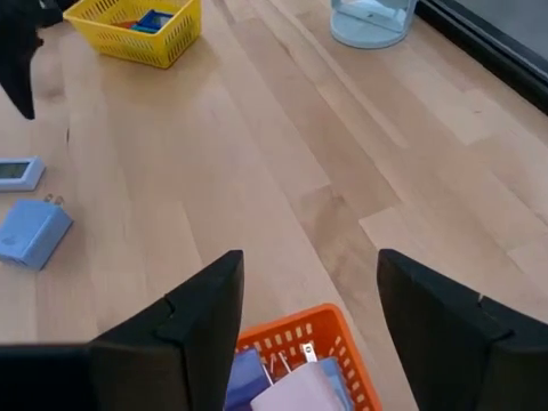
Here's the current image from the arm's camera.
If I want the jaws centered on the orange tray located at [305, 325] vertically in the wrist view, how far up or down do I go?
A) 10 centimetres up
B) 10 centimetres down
B) 10 centimetres down
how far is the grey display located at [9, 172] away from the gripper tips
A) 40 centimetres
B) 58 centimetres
A) 40 centimetres
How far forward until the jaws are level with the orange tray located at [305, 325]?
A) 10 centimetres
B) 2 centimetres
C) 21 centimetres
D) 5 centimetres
A) 10 centimetres
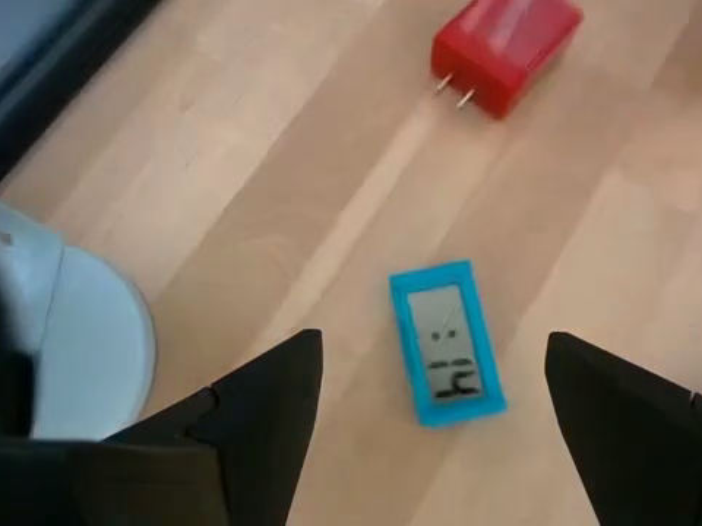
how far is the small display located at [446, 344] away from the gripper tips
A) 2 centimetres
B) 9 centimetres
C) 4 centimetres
B) 9 centimetres
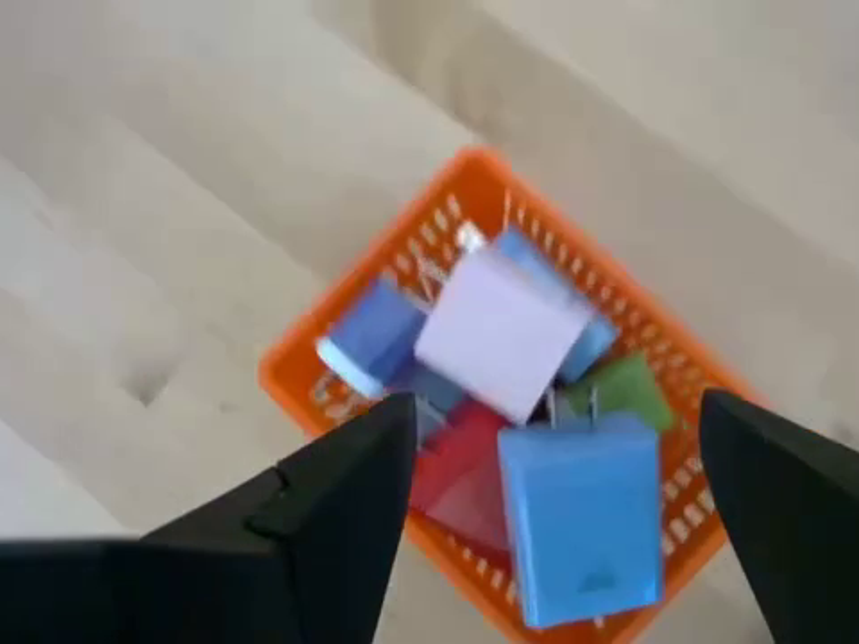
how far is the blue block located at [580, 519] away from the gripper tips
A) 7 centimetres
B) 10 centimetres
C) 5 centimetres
A) 7 centimetres
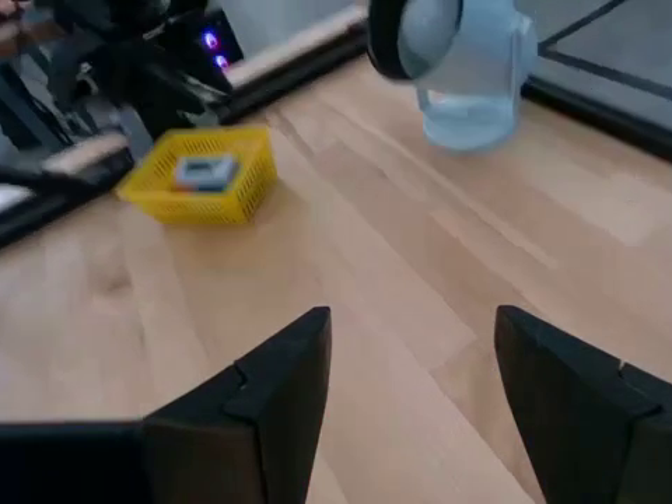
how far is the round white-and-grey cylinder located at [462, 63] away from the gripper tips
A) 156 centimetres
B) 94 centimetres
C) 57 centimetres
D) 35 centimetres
D) 35 centimetres
